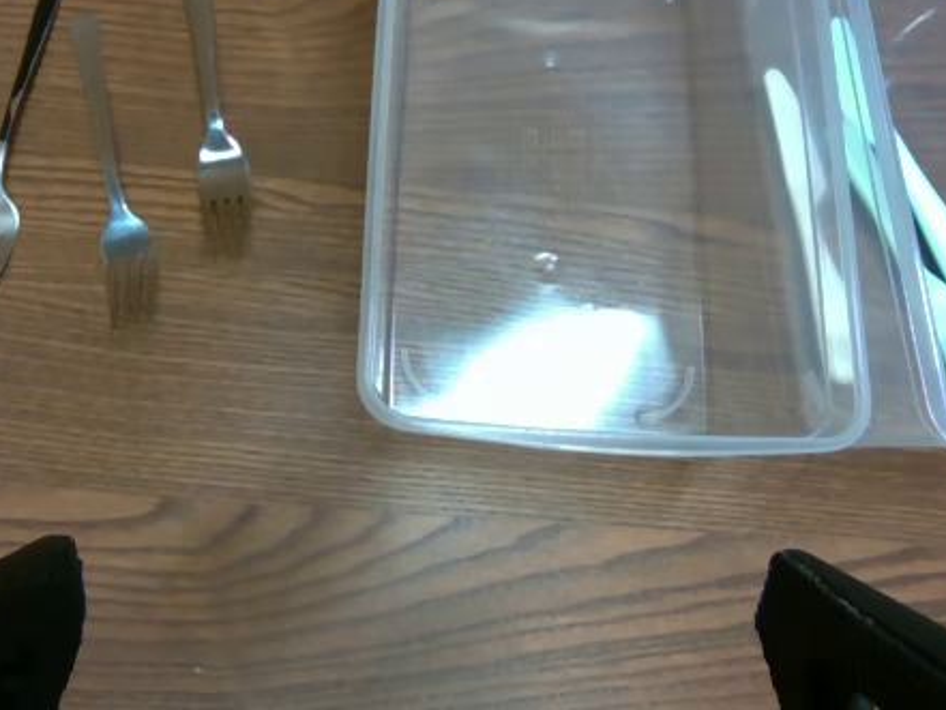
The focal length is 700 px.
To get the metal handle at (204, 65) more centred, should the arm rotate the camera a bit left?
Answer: yes
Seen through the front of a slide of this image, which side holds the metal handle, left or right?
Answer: left
